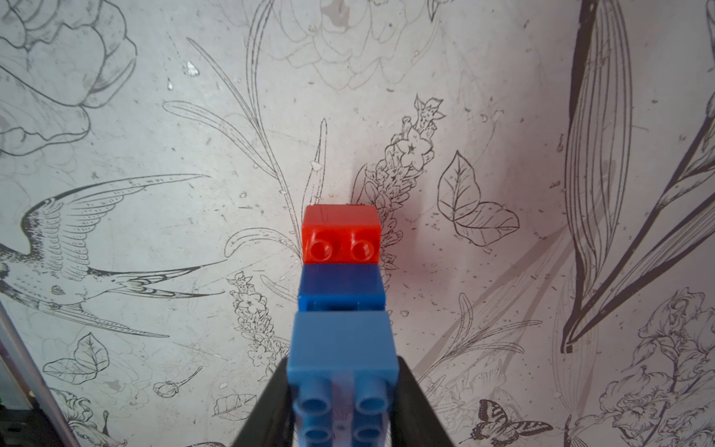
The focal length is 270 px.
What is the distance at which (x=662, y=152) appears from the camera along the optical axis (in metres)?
0.166

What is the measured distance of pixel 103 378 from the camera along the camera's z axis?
0.697ft

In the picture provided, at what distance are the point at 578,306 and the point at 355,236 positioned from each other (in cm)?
20.2

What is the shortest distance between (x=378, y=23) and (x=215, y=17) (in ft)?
0.248

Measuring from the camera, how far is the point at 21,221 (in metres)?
0.153

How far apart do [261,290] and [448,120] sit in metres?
0.155

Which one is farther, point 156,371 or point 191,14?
point 156,371

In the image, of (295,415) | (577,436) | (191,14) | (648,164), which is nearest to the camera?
(295,415)

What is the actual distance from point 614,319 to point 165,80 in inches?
13.15

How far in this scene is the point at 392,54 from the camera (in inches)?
5.23

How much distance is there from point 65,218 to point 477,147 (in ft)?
0.809

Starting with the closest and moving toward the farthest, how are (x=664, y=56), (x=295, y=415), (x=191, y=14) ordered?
(x=295, y=415) < (x=191, y=14) < (x=664, y=56)

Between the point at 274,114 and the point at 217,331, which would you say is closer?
the point at 274,114

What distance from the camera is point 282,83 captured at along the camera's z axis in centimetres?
13.4

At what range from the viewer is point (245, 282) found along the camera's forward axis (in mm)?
182

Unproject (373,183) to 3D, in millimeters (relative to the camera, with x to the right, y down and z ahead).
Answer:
(9, -22, 160)

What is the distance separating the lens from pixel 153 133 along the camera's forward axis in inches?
5.45

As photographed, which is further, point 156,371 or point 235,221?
point 156,371

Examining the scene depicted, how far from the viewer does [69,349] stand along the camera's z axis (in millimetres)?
197

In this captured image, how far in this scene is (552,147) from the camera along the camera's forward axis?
160mm

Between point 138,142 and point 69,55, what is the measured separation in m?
0.044

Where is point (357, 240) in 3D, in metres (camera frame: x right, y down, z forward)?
(0.000, 0.006, 0.108)

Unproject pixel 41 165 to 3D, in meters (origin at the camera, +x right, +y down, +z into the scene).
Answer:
(-0.177, -0.030, 0.141)
